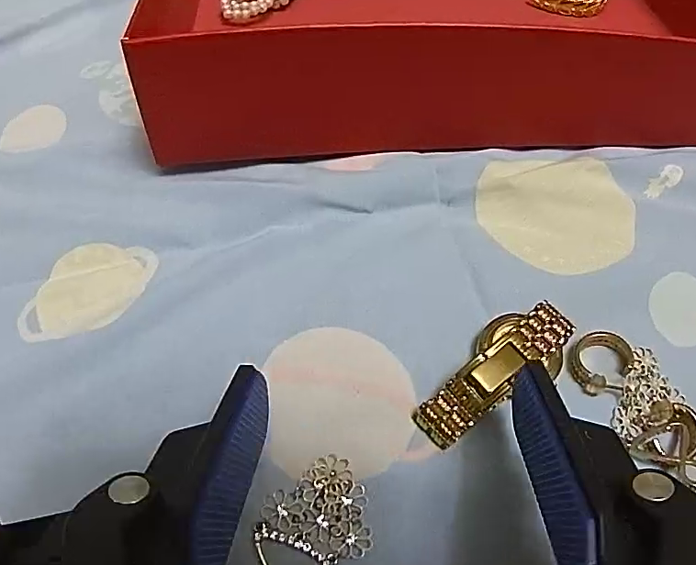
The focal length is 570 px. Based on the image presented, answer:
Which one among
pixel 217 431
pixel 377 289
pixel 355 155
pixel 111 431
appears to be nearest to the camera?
pixel 217 431

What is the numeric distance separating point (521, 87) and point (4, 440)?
0.178 m

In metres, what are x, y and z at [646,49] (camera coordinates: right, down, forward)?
(0.091, -0.070, 0.146)

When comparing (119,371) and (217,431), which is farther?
(119,371)

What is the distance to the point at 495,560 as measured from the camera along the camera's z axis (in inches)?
4.51

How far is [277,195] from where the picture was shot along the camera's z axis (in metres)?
0.171

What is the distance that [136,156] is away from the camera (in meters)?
0.182

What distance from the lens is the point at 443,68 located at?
5.93 inches

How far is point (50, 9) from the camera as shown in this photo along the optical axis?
23.9cm

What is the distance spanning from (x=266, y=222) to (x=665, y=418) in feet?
0.410

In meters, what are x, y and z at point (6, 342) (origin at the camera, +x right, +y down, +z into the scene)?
(-0.098, 0.019, 0.142)

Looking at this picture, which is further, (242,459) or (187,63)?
(187,63)

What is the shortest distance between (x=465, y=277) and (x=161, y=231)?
9.0cm

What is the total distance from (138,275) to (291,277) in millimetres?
45

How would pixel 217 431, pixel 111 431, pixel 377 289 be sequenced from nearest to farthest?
pixel 217 431 → pixel 111 431 → pixel 377 289

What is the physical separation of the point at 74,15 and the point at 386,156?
0.599 ft

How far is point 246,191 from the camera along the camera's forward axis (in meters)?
0.172

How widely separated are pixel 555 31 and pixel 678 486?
4.86 inches

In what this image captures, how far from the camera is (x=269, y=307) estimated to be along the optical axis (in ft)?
0.494

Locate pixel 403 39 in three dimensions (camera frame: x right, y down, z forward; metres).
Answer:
(0.014, -0.064, 0.141)

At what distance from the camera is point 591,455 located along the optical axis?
0.085m

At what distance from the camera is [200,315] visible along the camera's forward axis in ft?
0.489

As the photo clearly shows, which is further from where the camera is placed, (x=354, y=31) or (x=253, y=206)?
(x=253, y=206)
